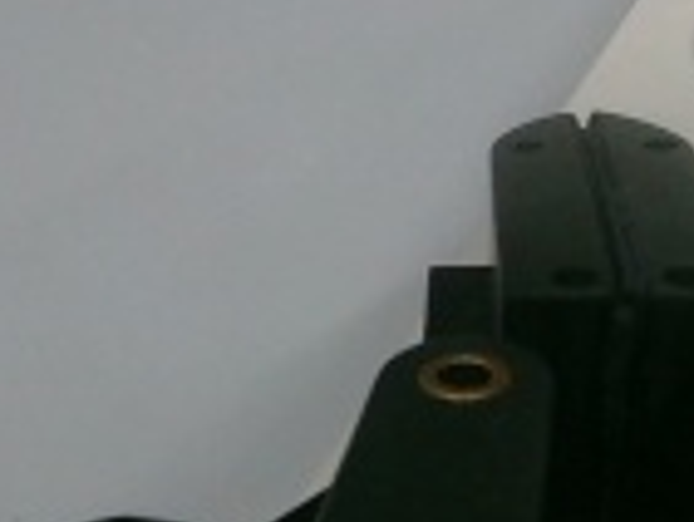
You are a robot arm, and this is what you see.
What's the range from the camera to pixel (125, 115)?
17.6 centimetres.
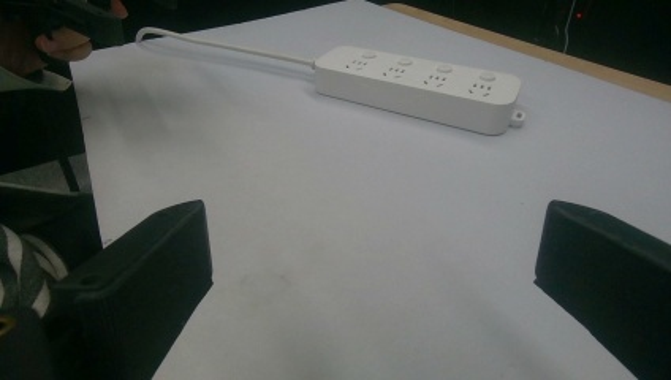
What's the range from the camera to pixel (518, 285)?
19.2 centimetres.
